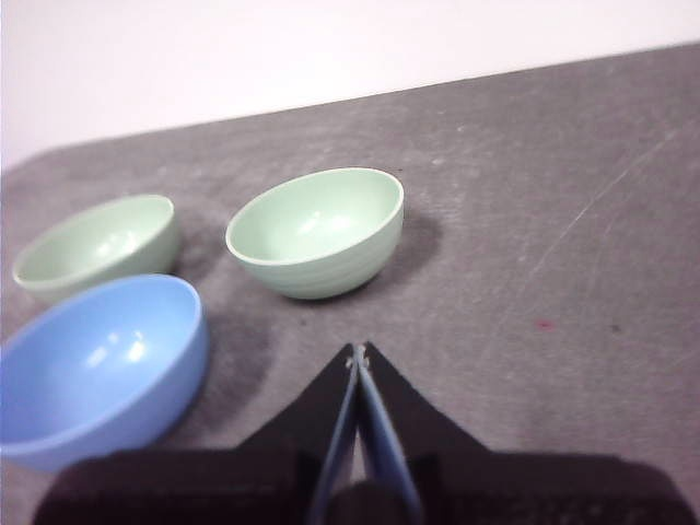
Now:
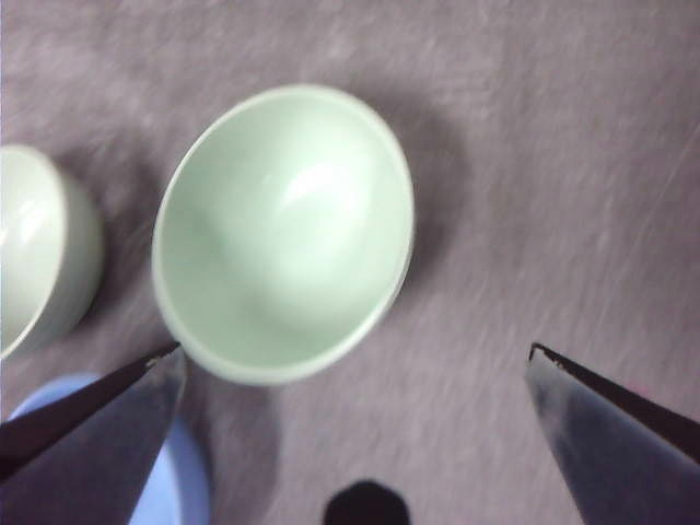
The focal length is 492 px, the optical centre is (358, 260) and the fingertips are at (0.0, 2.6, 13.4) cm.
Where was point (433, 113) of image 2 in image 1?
[421, 216]
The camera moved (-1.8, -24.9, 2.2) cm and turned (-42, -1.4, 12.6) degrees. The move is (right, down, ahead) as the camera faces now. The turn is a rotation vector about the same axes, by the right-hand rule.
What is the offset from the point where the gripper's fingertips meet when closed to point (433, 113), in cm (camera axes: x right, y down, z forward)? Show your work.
Same point in image 1: (421, 216)
Lens distortion: small
Corrected for the turn = (421, 216) rotated by (42, 1.4, -12.6) degrees = (396, -293)
Shift in y = -293 - 113 = -406 px
Pixels from centre = -293 - 260 = -553 px
Depth = (focal length * move down - pixels from centre * move ahead) / shift = (492 * (-24.9) - (-553) * 2.2) / (-406) = (-12250.8 - (-1216.6)) / (-406) = -11034.2 / (-406) = 27.2 cm
Right of the camera = (x - centre x) * depth / focal length = (433 - 358) * 27.2 / 492 = 4.1 cm
Down from the camera = (y - centre y) * depth / focal length = (113 - 260) * 27.2 / 492 = -8.1 cm
From the fingertips = (right, down, depth) - fingertips = (4.1, -8.1, 27.2) - (0.0, 2.6, 13.4) = (4.1, -10.7, 13.8) cm
Would the fingertips close on that exact spot? no
